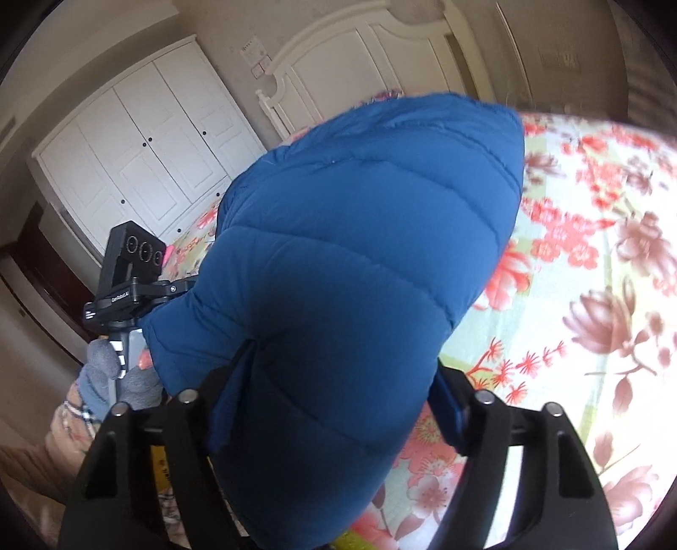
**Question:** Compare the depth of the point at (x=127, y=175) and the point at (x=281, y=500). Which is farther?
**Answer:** the point at (x=127, y=175)

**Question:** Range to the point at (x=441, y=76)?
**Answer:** 0.822 m

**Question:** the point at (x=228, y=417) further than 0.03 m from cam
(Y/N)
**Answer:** Y

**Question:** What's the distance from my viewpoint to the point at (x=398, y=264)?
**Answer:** 0.100 m

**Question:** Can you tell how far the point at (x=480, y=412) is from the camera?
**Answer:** 0.065 m

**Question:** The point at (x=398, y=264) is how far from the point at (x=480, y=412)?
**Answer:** 0.062 m

